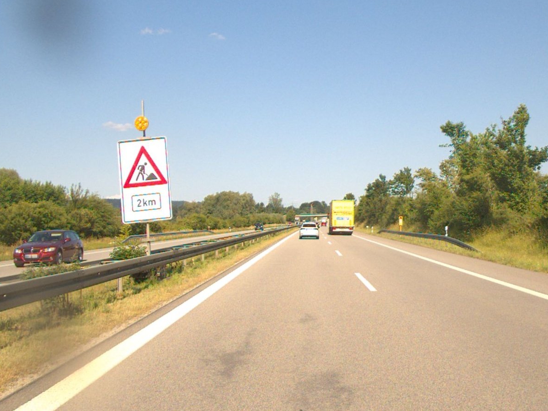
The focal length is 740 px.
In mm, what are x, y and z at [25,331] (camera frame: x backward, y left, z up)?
(-10033, 3260, -1581)

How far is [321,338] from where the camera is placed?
9.62 meters

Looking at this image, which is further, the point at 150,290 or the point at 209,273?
the point at 209,273

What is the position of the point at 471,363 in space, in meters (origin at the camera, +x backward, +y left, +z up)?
(-7.95, -2.15, -1.64)

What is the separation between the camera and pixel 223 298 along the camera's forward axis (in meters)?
14.7

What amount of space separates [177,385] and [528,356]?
4.02 metres

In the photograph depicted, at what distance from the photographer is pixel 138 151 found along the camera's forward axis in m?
19.1

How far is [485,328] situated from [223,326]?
12.4 ft

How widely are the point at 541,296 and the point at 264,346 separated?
844cm

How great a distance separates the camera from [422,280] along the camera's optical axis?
19142mm

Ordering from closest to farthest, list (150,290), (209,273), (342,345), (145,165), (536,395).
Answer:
(536,395) < (342,345) < (150,290) < (145,165) < (209,273)

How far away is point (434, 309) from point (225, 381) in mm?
6567

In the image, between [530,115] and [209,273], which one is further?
[530,115]

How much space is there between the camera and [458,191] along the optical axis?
60.1 m

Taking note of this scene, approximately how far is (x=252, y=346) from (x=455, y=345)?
2520 mm

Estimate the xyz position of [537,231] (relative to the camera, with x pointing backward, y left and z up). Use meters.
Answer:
(-39.31, -14.19, -1.34)

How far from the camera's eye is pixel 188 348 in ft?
29.1

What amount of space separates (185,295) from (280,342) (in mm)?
5989

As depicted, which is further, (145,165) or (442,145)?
(442,145)

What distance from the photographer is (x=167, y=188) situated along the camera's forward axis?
743 inches

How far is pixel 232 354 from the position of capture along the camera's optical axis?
8476mm

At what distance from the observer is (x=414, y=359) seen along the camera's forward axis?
814 centimetres

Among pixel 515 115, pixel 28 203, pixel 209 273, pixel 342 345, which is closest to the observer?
pixel 342 345
